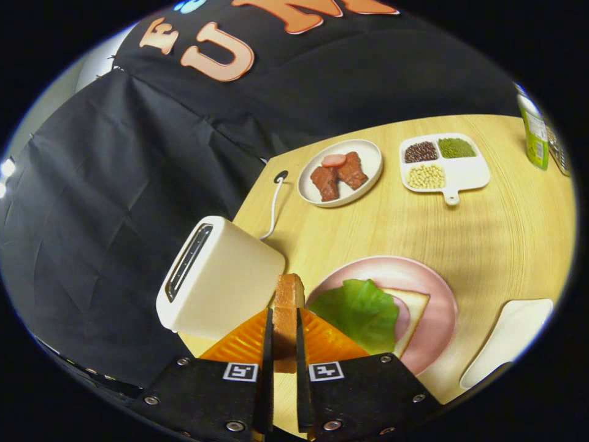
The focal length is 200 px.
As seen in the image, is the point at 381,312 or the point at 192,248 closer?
the point at 381,312

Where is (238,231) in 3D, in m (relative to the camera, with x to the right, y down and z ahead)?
(-0.081, 0.016, 0.284)

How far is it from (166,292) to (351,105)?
0.73m

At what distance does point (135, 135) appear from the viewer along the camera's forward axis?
69.3 cm

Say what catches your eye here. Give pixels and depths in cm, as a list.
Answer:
- bread slice (288, 301): 12.7 cm

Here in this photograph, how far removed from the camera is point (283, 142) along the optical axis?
0.93 metres

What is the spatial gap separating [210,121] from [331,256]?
1000 mm

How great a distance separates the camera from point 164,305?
22.8cm

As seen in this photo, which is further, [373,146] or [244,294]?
[373,146]

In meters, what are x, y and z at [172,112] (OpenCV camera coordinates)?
(-0.633, -0.675, 0.767)

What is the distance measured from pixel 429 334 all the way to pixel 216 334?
294 millimetres

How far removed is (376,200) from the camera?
325 millimetres

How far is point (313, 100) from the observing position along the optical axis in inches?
23.07

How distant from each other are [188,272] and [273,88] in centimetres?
73.9

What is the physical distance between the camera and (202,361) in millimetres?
59

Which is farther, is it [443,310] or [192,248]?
[192,248]

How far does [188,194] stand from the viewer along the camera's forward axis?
35.74 inches

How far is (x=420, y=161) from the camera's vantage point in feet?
0.96
